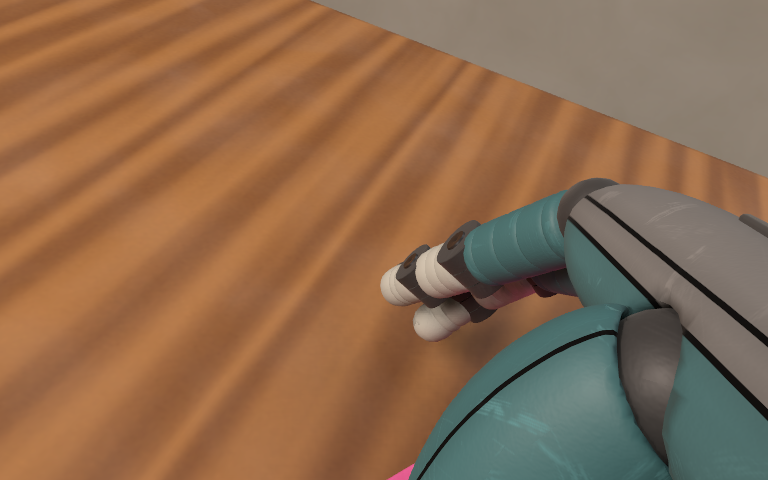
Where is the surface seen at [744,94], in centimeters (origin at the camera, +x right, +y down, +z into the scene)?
(101.1, -40.8, 186.3)

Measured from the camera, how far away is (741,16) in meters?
1.757

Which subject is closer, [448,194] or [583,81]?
[448,194]

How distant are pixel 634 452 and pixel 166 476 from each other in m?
0.120

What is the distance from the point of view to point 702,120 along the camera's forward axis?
6.375ft

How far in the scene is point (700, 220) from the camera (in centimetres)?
8.7

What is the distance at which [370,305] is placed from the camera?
0.696 feet

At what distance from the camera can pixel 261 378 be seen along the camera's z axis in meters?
0.183

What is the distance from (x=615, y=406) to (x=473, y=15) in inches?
81.61

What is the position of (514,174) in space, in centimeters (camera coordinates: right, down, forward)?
(5.7, -2.8, 28.9)

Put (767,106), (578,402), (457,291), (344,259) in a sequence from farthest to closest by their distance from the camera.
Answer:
(767,106), (344,259), (457,291), (578,402)

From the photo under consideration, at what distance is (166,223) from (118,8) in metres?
0.156

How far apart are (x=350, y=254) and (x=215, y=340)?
5.8cm

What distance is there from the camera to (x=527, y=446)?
7.5cm

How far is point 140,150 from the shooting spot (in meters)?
0.243

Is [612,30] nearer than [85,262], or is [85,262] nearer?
[85,262]

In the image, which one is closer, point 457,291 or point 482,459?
point 482,459

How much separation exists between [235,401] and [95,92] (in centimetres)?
15.4

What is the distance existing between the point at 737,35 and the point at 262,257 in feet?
6.353

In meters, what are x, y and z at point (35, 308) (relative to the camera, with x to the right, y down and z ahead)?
(-0.096, 0.019, 0.183)

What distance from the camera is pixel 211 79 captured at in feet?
0.953

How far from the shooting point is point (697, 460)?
0.206 feet

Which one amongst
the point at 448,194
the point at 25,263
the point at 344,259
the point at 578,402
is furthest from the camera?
the point at 448,194
